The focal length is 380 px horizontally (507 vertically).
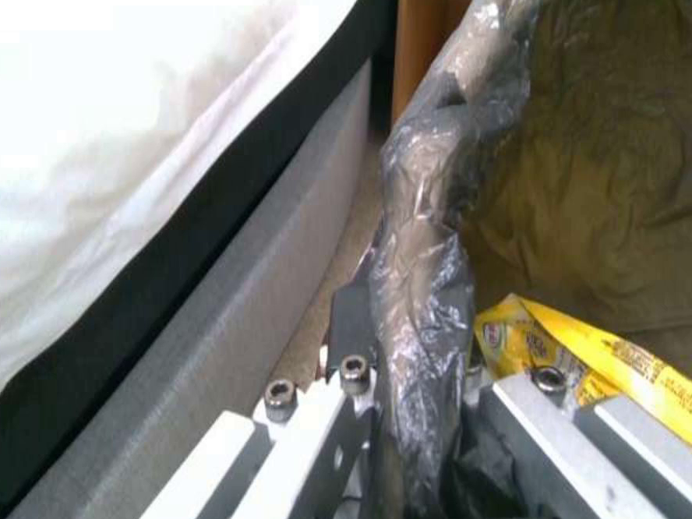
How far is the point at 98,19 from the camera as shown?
0.225 meters

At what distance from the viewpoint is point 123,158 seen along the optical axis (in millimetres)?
254

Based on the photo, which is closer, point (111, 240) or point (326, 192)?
point (111, 240)

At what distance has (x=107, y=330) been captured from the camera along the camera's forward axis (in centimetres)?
35.6

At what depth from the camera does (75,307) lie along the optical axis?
0.928 feet

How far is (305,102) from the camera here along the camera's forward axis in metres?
0.551

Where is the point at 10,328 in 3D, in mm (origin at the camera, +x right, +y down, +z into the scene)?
(-209, 32, 244)

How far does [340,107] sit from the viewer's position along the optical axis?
65.4 cm

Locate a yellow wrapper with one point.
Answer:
(605, 370)

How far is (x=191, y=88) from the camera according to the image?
28.5 centimetres

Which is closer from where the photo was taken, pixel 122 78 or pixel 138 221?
pixel 122 78

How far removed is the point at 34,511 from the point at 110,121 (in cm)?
27.9

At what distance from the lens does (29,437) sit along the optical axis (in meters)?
0.325

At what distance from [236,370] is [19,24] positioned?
356 mm

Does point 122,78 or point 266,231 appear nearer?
point 122,78

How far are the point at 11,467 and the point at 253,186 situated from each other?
12.14 inches

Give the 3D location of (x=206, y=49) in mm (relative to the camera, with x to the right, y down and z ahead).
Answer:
(-102, -115, 285)

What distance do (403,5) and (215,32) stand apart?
496 mm
